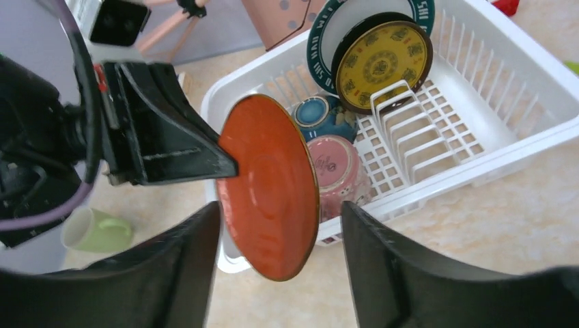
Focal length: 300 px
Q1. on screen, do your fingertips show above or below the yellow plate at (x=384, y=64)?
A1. Below

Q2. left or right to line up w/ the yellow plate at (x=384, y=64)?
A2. Right

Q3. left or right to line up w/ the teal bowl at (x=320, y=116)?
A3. Right

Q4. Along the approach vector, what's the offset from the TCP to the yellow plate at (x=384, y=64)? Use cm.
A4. 32.8 cm

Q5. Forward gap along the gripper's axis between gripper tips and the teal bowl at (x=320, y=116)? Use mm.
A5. 280 mm

